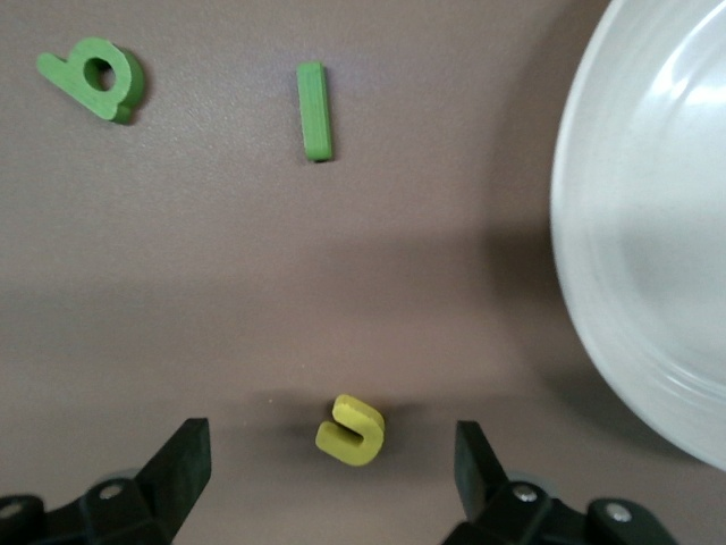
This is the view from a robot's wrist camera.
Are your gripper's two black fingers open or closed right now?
Open, spread apart

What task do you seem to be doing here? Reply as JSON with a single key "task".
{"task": "picking up small letter-shaped pieces, perhaps to put them in the white dish"}

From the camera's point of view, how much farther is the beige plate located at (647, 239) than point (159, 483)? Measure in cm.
3.6

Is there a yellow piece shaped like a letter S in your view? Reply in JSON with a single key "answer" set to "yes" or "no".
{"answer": "yes"}

